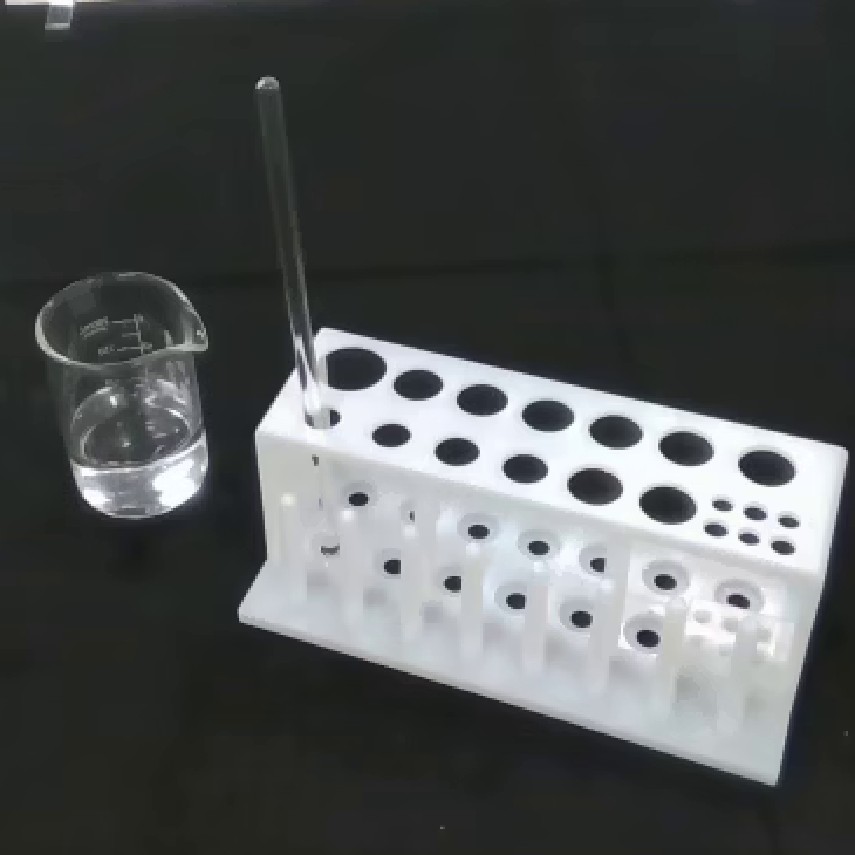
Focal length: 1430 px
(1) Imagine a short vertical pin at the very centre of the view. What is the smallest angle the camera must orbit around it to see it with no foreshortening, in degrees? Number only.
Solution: 45
